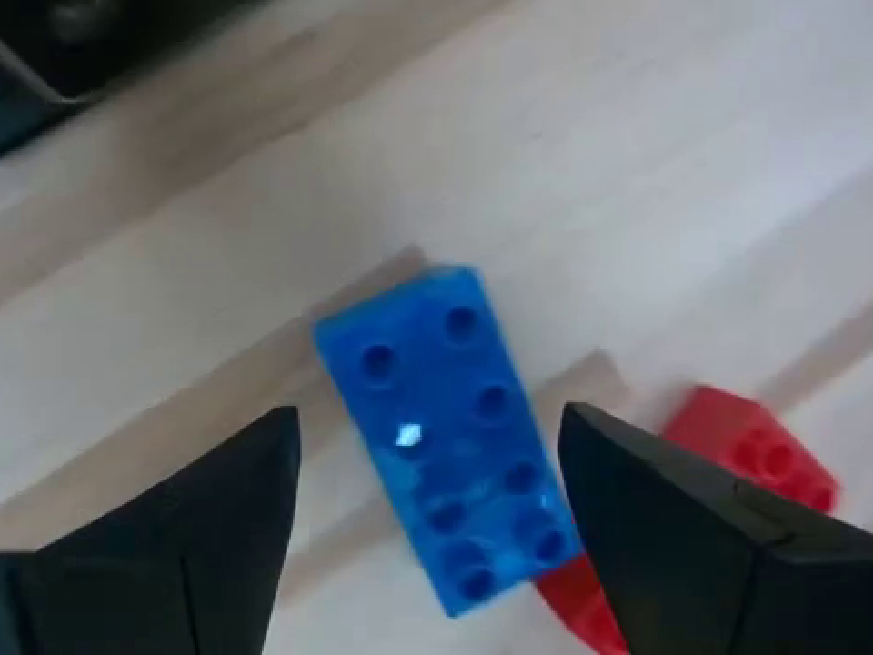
- Up/down to aim the fingers at the red block located at [750, 455] (camera frame): down
- the blue block located at [455, 455] position wrt fingertips: right: 0.2 inches, down: 0.2 inches and back: 0.0 inches
- the red block located at [750, 455] lateral position vs fingertips: right: 2.7 inches
- fingertips to the red block located at [750, 455] along approach axis: 0.4 inches
